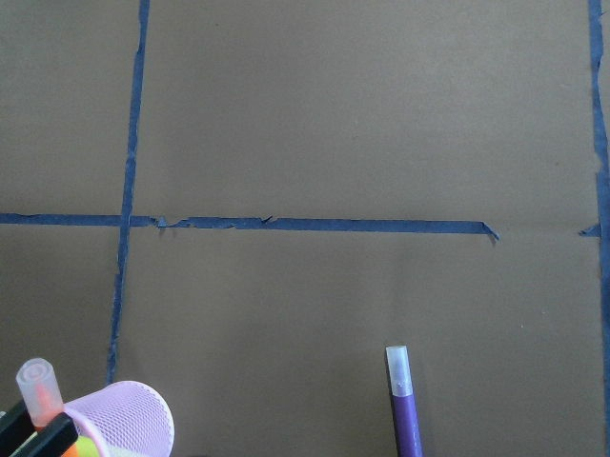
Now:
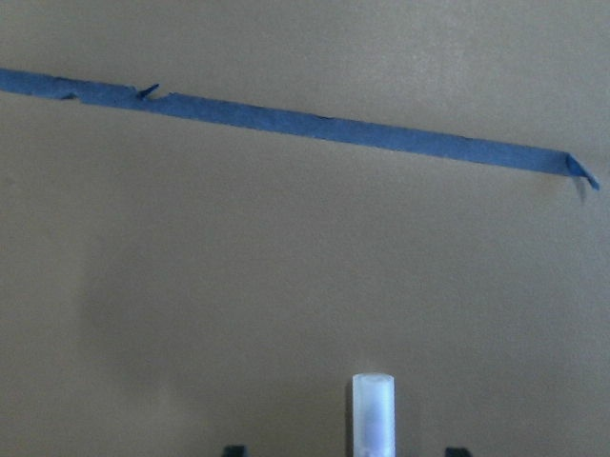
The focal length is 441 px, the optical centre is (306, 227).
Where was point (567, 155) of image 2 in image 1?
[482, 223]
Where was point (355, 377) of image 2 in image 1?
[387, 348]
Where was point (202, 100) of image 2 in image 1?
[294, 219]
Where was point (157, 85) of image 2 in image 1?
[271, 215]
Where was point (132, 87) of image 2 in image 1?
[259, 218]
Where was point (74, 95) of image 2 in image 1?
[232, 225]
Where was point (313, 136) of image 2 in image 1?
[350, 230]
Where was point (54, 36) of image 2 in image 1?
[218, 197]
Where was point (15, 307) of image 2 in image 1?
[218, 332]
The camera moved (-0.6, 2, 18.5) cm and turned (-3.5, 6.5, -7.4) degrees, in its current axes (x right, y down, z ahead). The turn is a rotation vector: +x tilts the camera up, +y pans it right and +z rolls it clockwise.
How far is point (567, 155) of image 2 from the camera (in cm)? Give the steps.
Same point in image 1: (482, 223)
Lens distortion: small
With the camera's turn undone = (482, 223) rotated by (3.5, -6.5, 7.4) degrees = (427, 215)
Parallax in x = 427 - 567 = -140 px
Pixels from centre = 427 - 306 = 121 px
Depth = (focal length · move right - pixels from centre · move ahead) / parallax = (441 · (-0.6) - 121 · 18.5) / (-140) = (-264.6 - 2238.5) / (-140) = -2503.1 / (-140) = 17.9 cm
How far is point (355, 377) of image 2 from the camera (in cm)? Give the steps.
Same point in image 1: (387, 348)
Lens distortion: small
With the camera's turn undone = (387, 348) rotated by (3.5, -6.5, 7.4) degrees = (321, 324)
Parallax in y = 324 - 377 = -53 px
Pixels from centre = 324 - 227 = 97 px
Depth = (focal length · move down - pixels from centre · move ahead) / parallax = (441 · 2 - 97 · 18.5) / (-53) = (882 - 1794.5) / (-53) = -912.5 / (-53) = 17.2 cm
